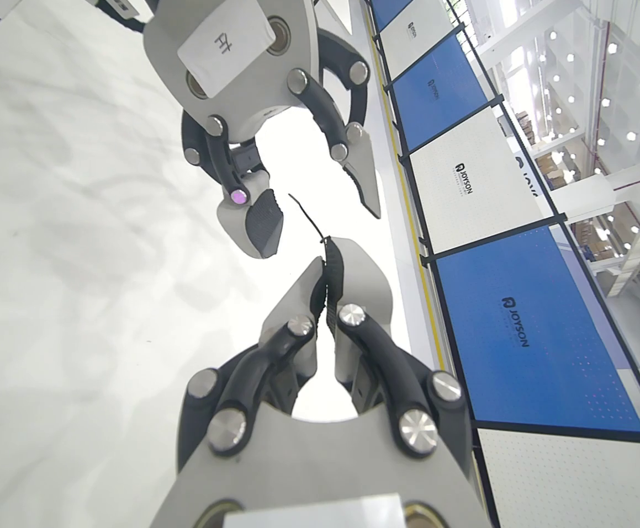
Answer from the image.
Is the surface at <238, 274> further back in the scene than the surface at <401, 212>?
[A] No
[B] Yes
A
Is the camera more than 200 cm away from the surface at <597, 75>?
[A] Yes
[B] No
A
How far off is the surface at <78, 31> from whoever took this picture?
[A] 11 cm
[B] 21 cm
B
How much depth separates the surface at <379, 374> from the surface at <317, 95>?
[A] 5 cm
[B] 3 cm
A
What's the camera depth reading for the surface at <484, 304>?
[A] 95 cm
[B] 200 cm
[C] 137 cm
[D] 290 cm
B
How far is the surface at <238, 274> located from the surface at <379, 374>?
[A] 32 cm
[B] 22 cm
B
